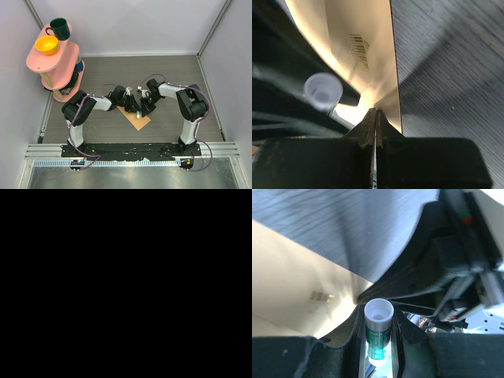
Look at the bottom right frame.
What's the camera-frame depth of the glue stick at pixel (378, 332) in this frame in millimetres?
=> The distance from the camera to the glue stick at pixel (378, 332) is 115 millimetres.
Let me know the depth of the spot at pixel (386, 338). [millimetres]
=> The camera depth at the spot at pixel (386, 338) is 123 millimetres.
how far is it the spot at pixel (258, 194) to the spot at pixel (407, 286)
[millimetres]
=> Measured in 3D, the distance from the spot at pixel (258, 194) to the spot at pixel (407, 286) is 99 millimetres.
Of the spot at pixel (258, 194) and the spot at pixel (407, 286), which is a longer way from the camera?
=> Looking at the spot at pixel (258, 194) and the spot at pixel (407, 286), the one further back is the spot at pixel (407, 286).
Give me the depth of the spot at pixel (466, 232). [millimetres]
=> From where the picture was taken, the spot at pixel (466, 232) is about 89 millimetres away.
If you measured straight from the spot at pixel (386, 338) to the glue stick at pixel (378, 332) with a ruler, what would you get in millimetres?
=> The distance separating the spot at pixel (386, 338) and the glue stick at pixel (378, 332) is roughly 12 millimetres.
